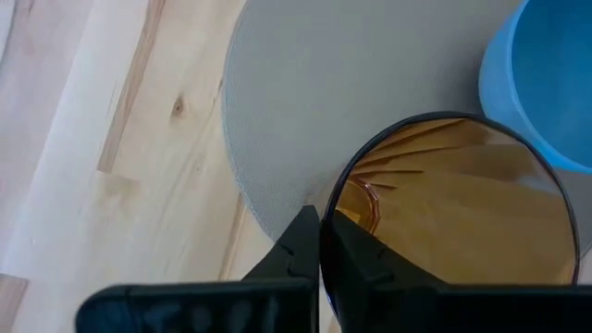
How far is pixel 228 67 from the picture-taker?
253 mm

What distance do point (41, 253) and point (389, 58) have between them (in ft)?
1.084

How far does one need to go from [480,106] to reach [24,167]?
38.9 centimetres

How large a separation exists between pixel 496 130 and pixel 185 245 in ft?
0.742

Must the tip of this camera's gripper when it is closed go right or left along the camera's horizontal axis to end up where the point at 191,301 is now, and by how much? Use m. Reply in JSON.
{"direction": "left", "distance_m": 0.023}

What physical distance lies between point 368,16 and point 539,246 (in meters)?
0.226

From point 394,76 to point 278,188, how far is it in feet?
0.465

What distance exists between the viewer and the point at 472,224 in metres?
0.129

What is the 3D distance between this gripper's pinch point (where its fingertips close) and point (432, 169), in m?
0.059

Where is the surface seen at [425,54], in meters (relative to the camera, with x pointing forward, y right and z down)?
(0.267, 0.113, -0.103)

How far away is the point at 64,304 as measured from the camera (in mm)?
234

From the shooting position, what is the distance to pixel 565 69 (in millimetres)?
246

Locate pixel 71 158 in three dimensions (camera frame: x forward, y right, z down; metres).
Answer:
(0.240, -0.183, -0.009)

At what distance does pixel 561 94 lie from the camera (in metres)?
0.243

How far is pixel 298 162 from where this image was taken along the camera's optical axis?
25.4 cm

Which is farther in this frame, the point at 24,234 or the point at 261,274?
the point at 24,234

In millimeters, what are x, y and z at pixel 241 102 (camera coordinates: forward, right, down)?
(252, -48, -57)

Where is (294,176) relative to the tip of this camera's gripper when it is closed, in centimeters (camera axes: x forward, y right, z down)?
(14.4, -1.3, -1.3)

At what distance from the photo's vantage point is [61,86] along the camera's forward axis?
0.792 feet

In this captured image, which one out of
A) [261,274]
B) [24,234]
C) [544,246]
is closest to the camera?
[261,274]

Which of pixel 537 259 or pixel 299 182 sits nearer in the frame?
pixel 537 259

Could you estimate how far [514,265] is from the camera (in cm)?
11.7

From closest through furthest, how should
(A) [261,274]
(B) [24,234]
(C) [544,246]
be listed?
(A) [261,274]
(C) [544,246]
(B) [24,234]

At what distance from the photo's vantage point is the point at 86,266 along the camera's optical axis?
0.777 feet

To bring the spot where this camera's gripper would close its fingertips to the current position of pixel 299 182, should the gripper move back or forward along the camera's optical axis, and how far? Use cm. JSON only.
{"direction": "forward", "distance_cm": 14.4}

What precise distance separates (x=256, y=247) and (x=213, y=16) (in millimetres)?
199

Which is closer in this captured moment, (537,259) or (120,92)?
(537,259)
